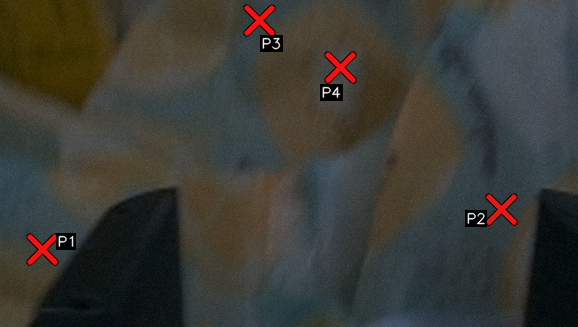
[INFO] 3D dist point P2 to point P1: 9.1 centimetres
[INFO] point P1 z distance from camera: 13.9 centimetres
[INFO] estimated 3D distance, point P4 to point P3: 2.6 centimetres
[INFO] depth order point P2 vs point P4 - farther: point P4
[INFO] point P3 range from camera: 19.1 centimetres
